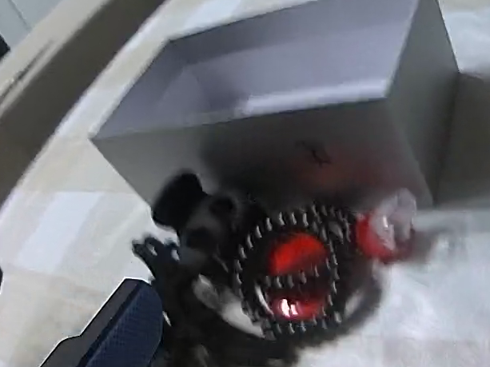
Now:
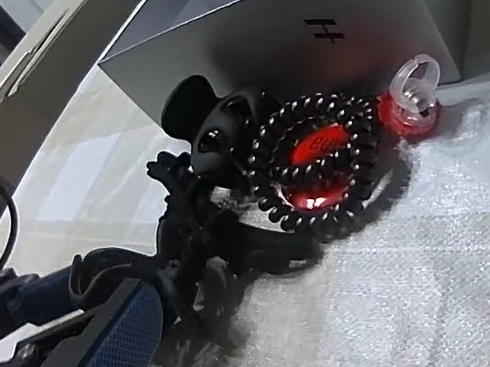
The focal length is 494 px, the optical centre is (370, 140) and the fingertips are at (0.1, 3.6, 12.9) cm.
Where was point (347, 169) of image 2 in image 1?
[324, 286]
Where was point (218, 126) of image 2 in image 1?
[206, 226]
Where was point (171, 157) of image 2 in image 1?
[158, 244]
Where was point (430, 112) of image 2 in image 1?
[405, 243]
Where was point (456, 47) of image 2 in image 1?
[433, 173]
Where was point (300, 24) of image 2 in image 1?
[291, 144]
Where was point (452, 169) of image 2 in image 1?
[418, 295]
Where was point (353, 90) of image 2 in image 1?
[334, 203]
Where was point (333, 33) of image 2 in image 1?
[321, 159]
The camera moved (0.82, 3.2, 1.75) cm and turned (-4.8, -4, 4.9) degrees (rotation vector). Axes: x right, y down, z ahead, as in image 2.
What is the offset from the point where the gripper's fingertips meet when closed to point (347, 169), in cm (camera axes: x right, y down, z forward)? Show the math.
Match in image 1: (324, 286)
Lens distortion: small
With the camera's turn undone = (324, 286) rotated by (4.8, 4, -4.9) degrees = (370, 243)
Disparity in y = 243 - 169 = 74 px
Pixels from centre = 243 - 140 = 103 px
Depth = (focal length · move down - pixels from centre · move ahead) / disparity = (494 · 3.2 - 103 · 1.75) / 74 = (1580.8 - 180.25) / 74 = 1400.55 / 74 = 18.9 cm
Right of the camera = (x - centre x) · depth / focal length = (347 - 370) · 18.9 / 494 = -0.9 cm
Down from the camera = (y - centre y) · depth / focal length = (169 - 140) · 18.9 / 494 = 1.1 cm
Offset = (right, down, depth) - fingertips = (-0.9, 1.1, 18.9) - (0.1, 3.6, 12.9) = (-1.0, -2.5, 6.0) cm
Is that point where the fingertips would close? no
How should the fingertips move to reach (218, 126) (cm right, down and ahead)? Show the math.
Match in image 1: (206, 226)
Lens distortion: too large to triangulate
Depth by eye ≈ 20.1 cm
Right of the camera ≈ -6.4 cm
Down from the camera ≈ -0.6 cm
Offset = (right, down, depth) - fingertips = (-6.4, -0.6, 20.1) - (0.1, 3.6, 12.9) = (-6.5, -4.2, 7.2) cm
Is that point where the fingertips would close? no
